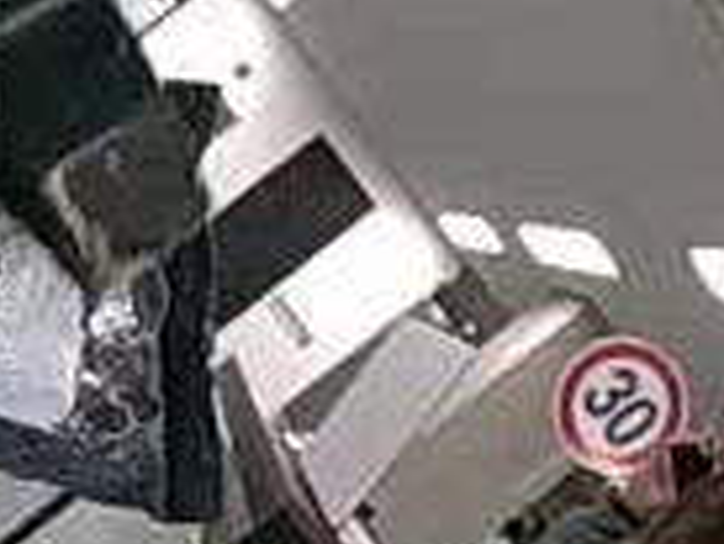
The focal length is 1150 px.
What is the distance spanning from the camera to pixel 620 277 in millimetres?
5531

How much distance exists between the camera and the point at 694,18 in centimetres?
363.6

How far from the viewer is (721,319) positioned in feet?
16.385

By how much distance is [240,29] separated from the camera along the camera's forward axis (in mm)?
6989

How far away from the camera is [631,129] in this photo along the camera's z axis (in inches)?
176.33

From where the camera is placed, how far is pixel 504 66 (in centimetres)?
501.1

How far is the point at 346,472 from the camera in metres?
1.316

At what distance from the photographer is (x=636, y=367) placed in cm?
379.8

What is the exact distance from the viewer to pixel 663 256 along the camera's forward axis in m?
5.008
